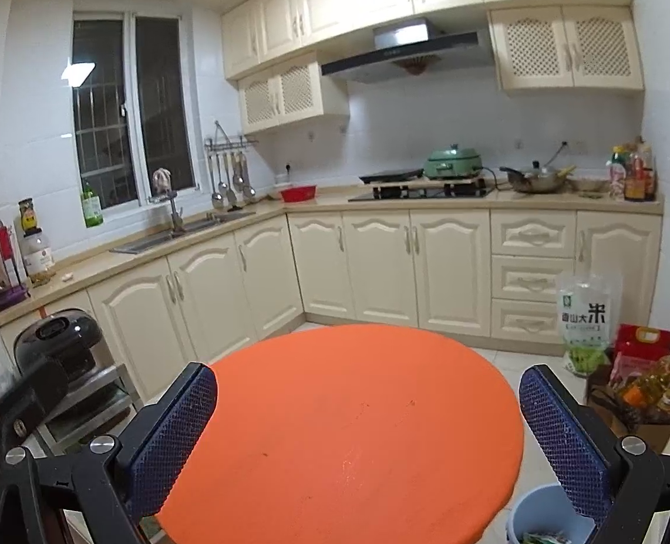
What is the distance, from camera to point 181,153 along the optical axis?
2.181 meters

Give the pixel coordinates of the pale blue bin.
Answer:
[545, 539]

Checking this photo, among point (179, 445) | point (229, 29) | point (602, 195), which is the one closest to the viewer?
point (179, 445)

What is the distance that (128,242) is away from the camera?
1.847m

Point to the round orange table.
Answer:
[345,450]

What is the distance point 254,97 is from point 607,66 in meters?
2.241

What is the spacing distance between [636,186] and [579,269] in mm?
473

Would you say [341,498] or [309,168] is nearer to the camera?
[341,498]

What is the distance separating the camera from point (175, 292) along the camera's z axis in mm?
1564

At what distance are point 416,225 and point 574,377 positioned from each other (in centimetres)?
107.8

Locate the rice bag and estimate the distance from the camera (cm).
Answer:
(586, 321), 129.7 cm

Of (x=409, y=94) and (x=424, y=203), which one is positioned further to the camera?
(x=409, y=94)

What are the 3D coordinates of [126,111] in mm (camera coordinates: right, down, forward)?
(-1305, -968, 1806)

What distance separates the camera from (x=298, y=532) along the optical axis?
31.2cm

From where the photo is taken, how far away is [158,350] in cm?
148.4

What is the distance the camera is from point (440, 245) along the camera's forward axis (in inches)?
67.12

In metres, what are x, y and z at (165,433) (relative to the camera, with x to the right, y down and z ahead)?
(-0.046, 0.043, 0.083)

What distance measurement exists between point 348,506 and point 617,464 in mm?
360

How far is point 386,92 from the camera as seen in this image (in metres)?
2.147

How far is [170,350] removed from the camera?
153.8cm
